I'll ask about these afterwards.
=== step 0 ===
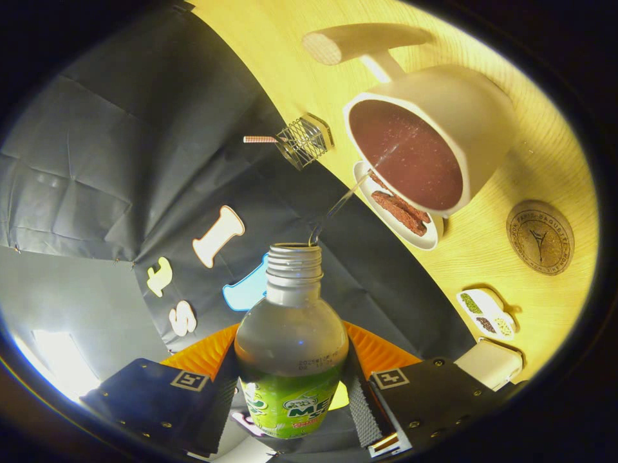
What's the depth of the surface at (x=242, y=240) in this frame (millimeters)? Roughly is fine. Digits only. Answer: 757
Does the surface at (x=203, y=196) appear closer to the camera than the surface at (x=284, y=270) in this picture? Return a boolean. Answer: false
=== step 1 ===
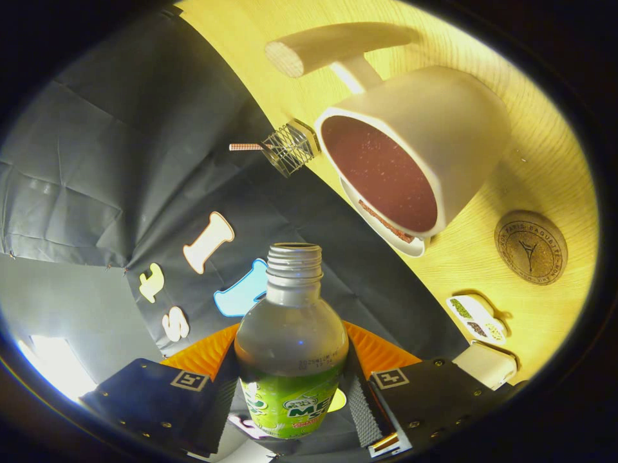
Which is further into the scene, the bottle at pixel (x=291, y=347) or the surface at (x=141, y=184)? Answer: surface at (x=141, y=184)
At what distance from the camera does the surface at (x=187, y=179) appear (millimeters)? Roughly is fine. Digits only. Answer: 806
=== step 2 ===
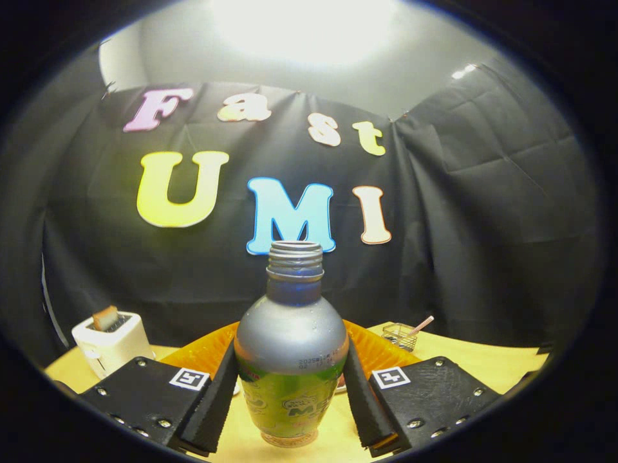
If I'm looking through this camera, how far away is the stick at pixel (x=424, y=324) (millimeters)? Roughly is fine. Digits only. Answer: 412
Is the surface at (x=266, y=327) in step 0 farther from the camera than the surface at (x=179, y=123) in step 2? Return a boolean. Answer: false
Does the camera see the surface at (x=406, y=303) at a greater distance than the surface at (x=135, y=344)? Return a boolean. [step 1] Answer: false
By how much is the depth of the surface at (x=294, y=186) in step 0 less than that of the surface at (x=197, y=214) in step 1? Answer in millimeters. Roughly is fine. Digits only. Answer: 125
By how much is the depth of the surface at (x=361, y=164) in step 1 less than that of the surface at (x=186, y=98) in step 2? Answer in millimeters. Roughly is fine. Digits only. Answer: 533
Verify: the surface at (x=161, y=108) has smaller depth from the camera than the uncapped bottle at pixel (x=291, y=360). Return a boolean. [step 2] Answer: false
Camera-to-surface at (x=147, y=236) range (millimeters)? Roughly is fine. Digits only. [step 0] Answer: 949
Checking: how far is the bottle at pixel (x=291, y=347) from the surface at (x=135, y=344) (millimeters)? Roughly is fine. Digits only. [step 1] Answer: 1581
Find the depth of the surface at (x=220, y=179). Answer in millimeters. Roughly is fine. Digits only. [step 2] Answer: 637
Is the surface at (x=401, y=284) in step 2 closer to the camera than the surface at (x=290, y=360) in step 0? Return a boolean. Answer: false
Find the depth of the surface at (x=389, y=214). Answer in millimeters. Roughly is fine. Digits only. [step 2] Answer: 947
